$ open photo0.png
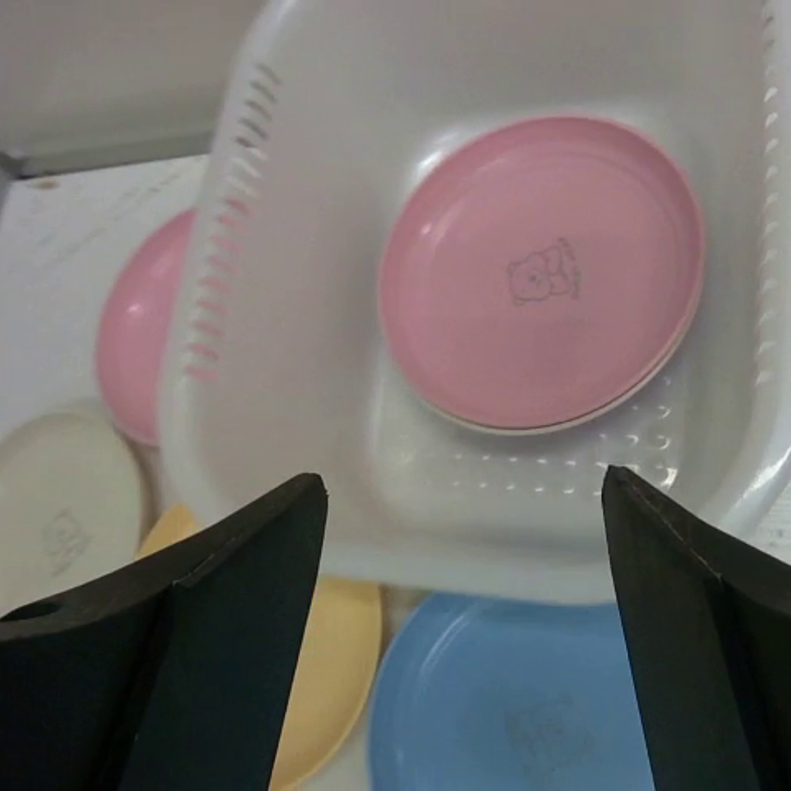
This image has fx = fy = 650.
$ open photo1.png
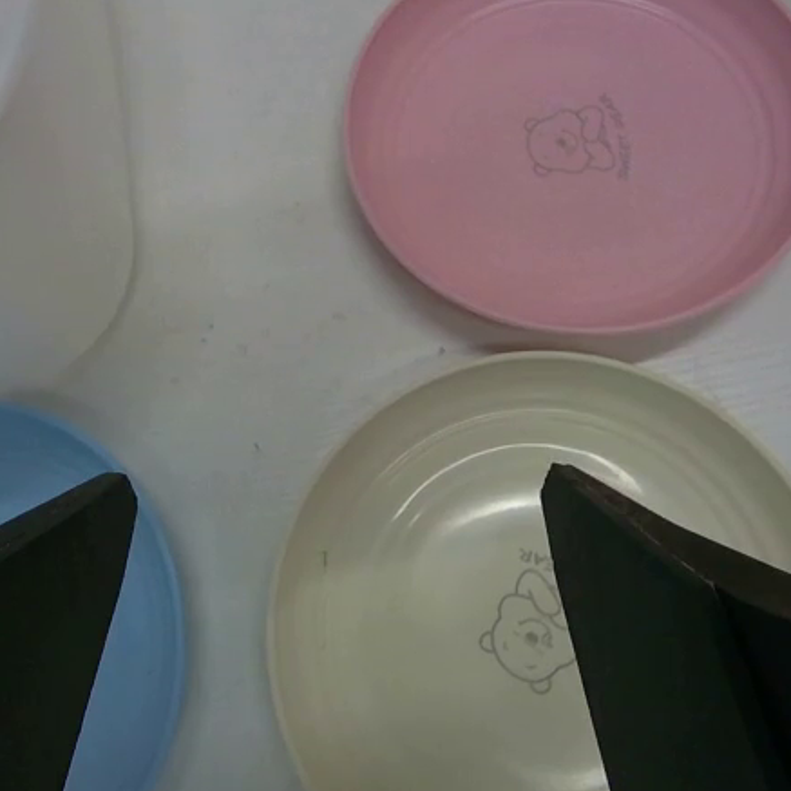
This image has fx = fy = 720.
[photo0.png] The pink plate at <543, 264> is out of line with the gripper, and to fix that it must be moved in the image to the left.
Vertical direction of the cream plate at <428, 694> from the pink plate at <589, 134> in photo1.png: down
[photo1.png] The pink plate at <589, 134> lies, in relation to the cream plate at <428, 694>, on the right side of it in the image.
